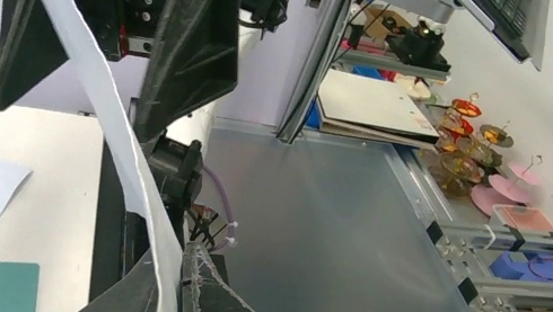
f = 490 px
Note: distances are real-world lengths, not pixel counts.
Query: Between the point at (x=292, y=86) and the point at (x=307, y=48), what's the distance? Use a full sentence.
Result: In the real scene, the point at (x=292, y=86) and the point at (x=307, y=48) are separated by 7.4 cm, point to point.
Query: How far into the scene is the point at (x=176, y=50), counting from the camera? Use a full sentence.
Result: The range from the camera to the point at (x=176, y=50) is 24.1 cm.
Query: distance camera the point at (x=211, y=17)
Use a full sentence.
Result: The point at (x=211, y=17) lies at roughly 25.6 cm from the camera.
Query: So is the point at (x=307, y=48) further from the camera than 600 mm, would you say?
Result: Yep.
